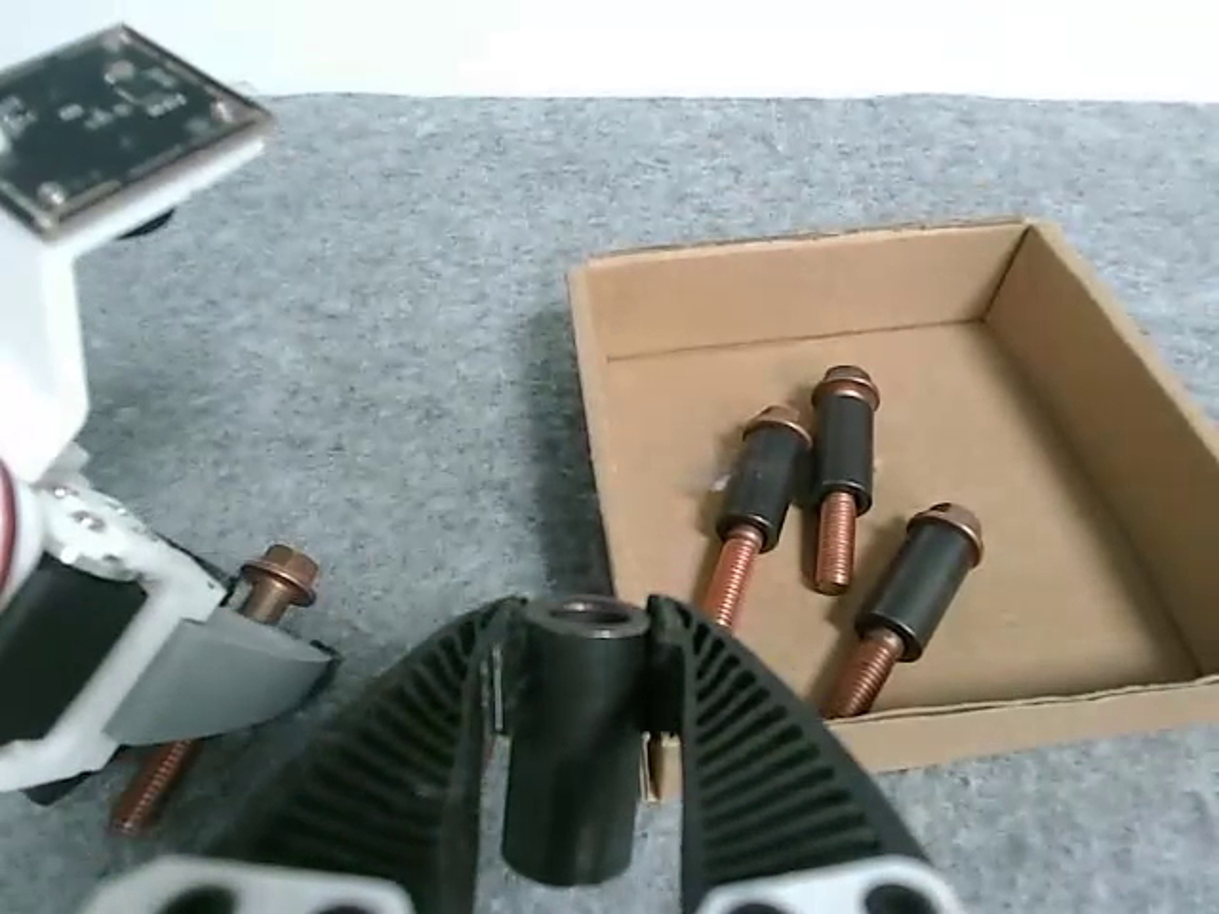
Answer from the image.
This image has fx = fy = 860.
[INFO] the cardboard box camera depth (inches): 11
